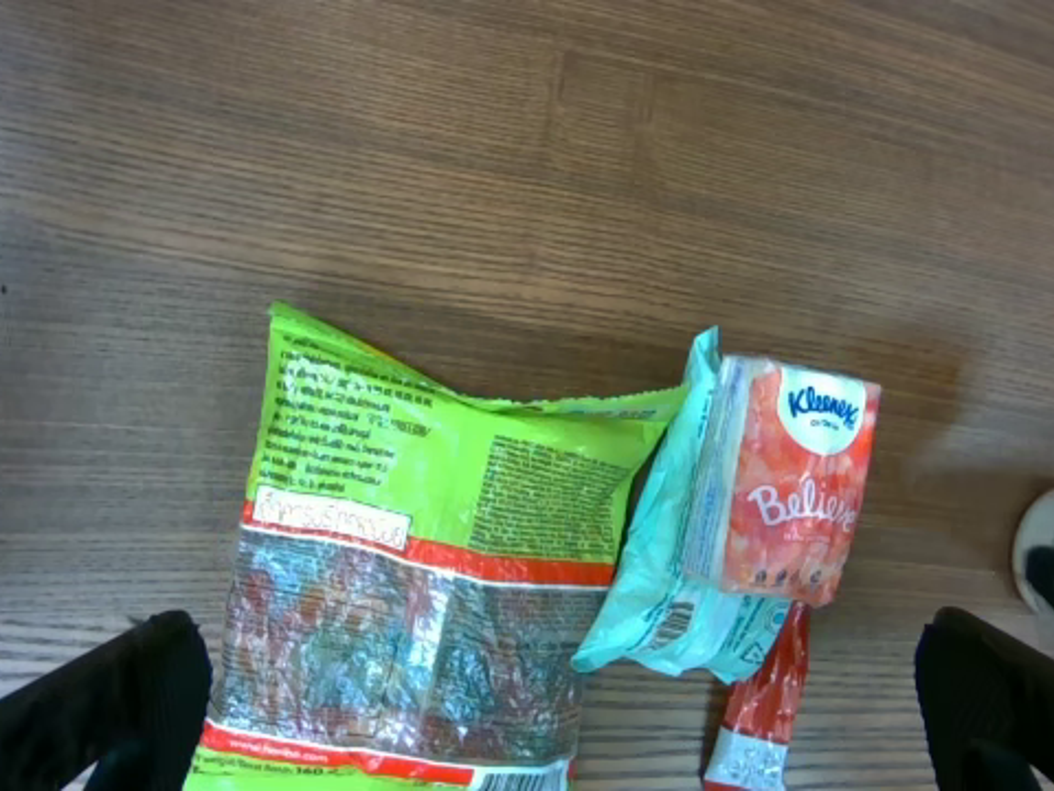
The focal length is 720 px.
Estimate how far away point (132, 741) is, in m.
0.080
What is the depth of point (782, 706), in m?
0.284
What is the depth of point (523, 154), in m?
0.262
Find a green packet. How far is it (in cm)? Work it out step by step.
Pixel: (429, 535)
Edges: (238, 547), (594, 613)
Span in pixels = sqrt((594 - 238)**2 + (613 - 547)**2) = 362 px
Physical span ~ 12.0 cm
Distance from the camera = focal length * physical span / span in pixels = 720 * 12.0 / 362 = 23.9 cm
